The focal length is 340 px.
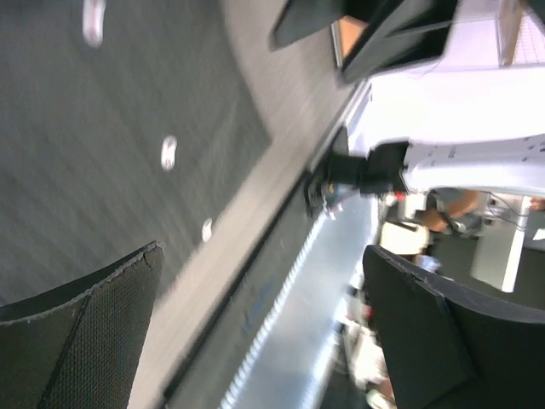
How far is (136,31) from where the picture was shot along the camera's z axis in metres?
0.242

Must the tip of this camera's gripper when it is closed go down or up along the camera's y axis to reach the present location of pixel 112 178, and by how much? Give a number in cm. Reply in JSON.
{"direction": "up", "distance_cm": 3.9}

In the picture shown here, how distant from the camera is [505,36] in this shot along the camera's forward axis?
60.6 cm

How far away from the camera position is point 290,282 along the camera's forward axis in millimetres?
560

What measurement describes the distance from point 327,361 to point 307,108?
63.8 centimetres

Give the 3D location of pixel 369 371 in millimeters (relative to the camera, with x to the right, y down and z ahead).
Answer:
(301, 519, 1042)

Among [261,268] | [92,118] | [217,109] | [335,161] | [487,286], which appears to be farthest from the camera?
[487,286]

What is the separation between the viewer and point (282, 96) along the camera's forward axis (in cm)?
44.4

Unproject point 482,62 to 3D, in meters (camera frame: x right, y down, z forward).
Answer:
(0.415, -0.285, 0.656)

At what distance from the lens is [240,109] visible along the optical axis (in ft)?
1.204

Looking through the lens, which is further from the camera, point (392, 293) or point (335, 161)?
point (335, 161)

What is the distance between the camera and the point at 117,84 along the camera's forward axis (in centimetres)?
23.6

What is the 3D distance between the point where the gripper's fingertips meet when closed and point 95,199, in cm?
15.0

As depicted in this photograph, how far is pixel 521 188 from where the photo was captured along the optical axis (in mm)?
432

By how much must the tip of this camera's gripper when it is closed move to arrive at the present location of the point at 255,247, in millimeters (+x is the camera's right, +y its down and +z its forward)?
(-20, 36, 295)

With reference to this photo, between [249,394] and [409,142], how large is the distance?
0.458 meters

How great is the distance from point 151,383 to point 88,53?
283mm

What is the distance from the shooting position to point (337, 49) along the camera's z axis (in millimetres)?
572

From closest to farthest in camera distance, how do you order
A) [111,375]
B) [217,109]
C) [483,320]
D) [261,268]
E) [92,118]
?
[483,320] → [111,375] → [92,118] → [217,109] → [261,268]

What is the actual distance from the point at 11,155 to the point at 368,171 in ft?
1.571

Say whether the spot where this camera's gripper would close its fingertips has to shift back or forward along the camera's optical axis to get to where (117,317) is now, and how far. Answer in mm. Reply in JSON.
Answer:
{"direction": "back", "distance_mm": 47}

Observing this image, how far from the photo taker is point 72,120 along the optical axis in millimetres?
212

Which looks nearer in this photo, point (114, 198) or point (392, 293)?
point (392, 293)

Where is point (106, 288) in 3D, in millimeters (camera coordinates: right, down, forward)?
(-48, 24, 95)

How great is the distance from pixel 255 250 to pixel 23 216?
281mm

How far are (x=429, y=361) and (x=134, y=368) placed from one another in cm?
9.6

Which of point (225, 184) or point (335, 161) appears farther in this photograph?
point (335, 161)
